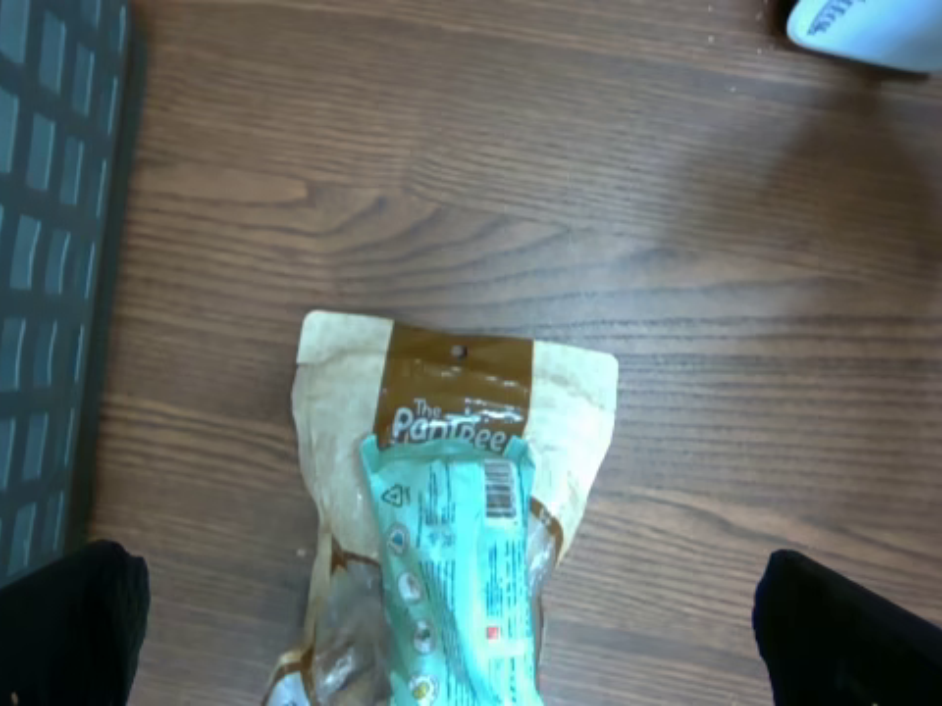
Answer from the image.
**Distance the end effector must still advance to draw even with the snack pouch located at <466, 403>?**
181mm

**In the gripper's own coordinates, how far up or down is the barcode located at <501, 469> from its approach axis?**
down: 94mm

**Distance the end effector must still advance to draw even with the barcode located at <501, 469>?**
155mm

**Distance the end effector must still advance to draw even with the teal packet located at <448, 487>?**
144mm

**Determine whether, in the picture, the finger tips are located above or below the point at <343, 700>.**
above

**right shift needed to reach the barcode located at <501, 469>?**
yes

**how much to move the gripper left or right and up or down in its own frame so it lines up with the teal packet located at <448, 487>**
right: 3mm, then down: 95mm

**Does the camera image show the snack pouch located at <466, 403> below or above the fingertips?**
above

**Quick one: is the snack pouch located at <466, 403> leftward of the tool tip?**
no

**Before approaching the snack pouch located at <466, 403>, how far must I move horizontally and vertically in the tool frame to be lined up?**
right: 11mm, then down: 76mm

